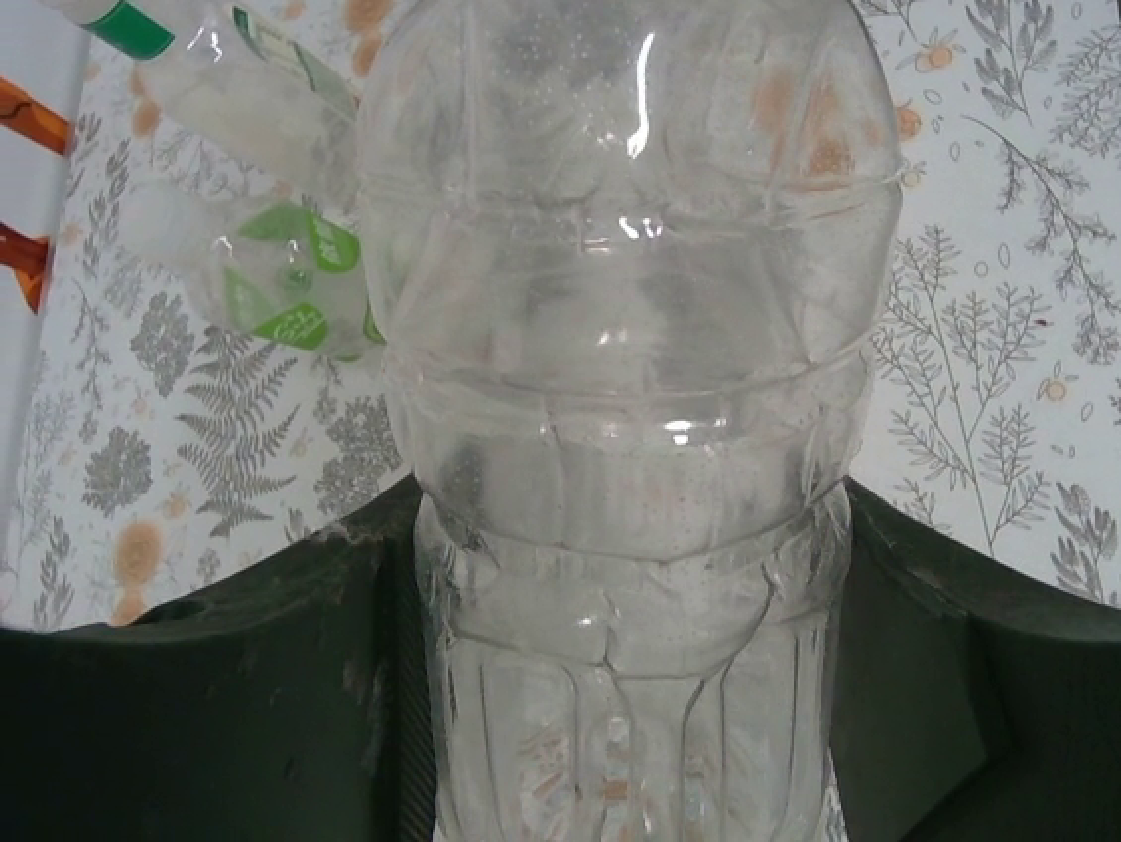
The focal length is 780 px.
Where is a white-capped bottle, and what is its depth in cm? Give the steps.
Location: (270, 271)
Edges: (235, 331), (274, 197)
Size in the image = √((274 − 235)² + (331 − 197)²) = 140 px
Real size ≈ 6.5 cm
Distance from the camera = focal length × real size ÷ size in the image = 780 × 6.5 ÷ 140 = 36.2 cm
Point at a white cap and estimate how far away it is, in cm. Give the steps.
Location: (165, 221)
Edges: (148, 261), (182, 191)
Size in the image = √((182 − 148)² + (261 − 191)²) = 78 px
Real size ≈ 3.2 cm
Distance from the camera = focal length × real size ÷ size in the image = 780 × 3.2 ÷ 78 = 32.0 cm
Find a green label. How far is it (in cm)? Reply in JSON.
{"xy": [133, 32], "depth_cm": 33.9}
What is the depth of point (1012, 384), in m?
0.34
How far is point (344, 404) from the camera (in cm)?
45.9
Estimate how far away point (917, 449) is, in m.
0.34
